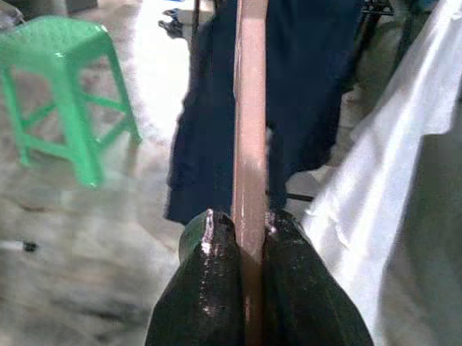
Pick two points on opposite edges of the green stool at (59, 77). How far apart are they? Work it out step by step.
Real size ~ 50.4 cm
Edge pixels: (43, 18), (91, 185)
Apparent size = sqrt((91 - 43)**2 + (185 - 18)**2) = 174 px
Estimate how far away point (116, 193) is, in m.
1.099
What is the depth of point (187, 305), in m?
0.061
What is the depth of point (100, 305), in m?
0.850
